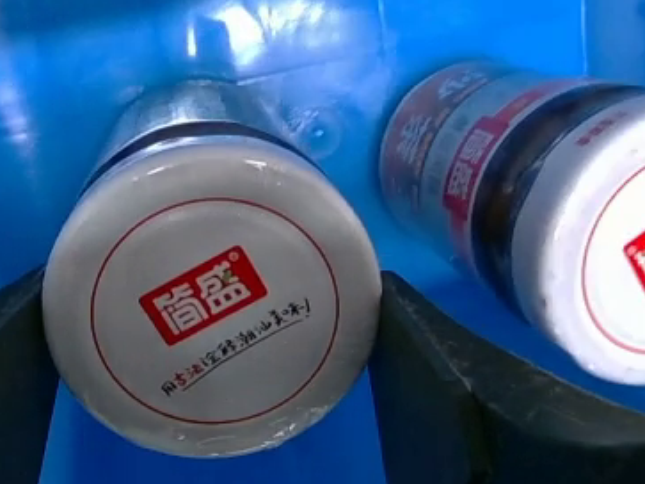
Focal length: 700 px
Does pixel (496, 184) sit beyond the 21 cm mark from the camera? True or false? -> false
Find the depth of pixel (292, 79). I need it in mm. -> 210 mm
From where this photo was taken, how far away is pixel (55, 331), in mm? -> 118 mm
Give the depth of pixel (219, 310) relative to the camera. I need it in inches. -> 4.9 in
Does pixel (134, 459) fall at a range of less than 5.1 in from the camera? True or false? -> false
